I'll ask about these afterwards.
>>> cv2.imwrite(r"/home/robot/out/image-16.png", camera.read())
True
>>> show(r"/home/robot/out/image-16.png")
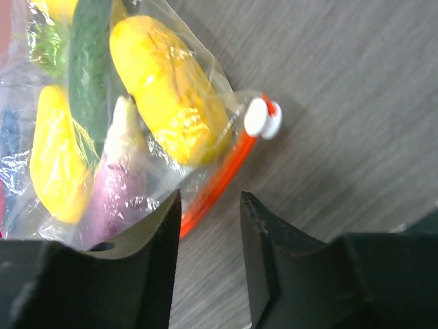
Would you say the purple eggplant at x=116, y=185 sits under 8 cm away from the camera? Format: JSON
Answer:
{"estimate": false}
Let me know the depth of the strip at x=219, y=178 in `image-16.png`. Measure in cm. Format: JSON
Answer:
{"estimate_cm": 14.8}
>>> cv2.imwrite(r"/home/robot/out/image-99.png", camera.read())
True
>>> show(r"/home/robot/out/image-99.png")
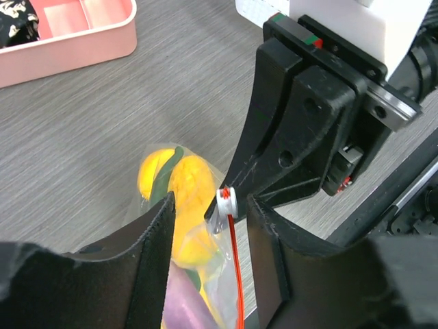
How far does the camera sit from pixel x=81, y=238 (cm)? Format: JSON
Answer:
{"estimate_cm": 35.8}
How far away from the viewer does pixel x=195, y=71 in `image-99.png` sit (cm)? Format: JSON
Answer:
{"estimate_cm": 42.5}
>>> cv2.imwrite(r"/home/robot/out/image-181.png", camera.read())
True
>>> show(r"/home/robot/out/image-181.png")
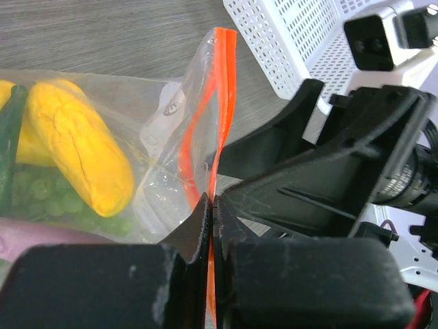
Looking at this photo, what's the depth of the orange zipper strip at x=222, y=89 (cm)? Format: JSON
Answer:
{"estimate_cm": 15.7}
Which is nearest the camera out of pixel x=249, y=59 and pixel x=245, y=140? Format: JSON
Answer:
{"estimate": "pixel x=245, y=140"}
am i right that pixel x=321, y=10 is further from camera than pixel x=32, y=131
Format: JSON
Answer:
{"estimate": true}
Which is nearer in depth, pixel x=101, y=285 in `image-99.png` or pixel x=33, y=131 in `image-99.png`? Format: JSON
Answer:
{"estimate": "pixel x=101, y=285 in `image-99.png`"}
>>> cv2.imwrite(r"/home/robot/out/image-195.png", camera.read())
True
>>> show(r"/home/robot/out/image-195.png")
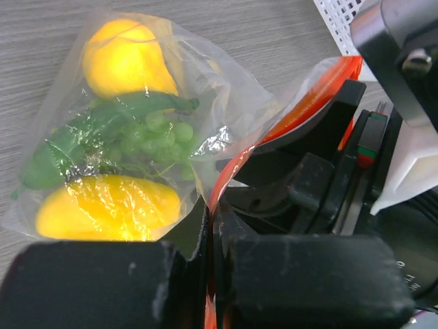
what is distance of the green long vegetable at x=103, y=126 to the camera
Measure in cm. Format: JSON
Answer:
{"estimate_cm": 26.0}
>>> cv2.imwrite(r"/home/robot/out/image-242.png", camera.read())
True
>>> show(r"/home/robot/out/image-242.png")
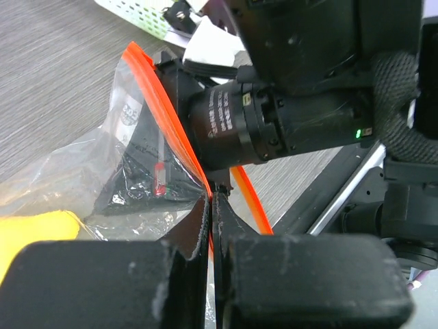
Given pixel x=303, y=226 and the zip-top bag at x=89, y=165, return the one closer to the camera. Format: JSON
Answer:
{"estimate": "zip-top bag at x=89, y=165"}
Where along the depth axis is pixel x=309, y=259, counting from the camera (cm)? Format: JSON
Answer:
{"estimate_cm": 3.3}
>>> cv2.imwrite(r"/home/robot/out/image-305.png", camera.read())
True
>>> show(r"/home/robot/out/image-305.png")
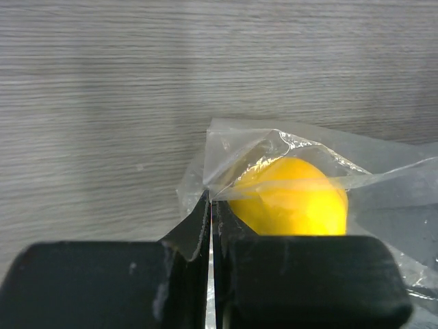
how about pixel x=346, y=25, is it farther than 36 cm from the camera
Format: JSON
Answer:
{"estimate": false}
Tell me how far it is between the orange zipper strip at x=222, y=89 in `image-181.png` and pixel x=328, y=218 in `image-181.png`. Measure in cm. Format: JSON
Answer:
{"estimate_cm": 10.4}
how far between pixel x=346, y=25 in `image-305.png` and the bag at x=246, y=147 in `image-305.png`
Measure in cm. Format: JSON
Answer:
{"estimate_cm": 10.2}
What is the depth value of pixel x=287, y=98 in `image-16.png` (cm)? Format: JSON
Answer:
{"estimate_cm": 14.5}
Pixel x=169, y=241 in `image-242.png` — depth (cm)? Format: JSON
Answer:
{"estimate_cm": 8.1}
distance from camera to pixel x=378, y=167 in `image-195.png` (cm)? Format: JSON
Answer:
{"estimate_cm": 9.8}
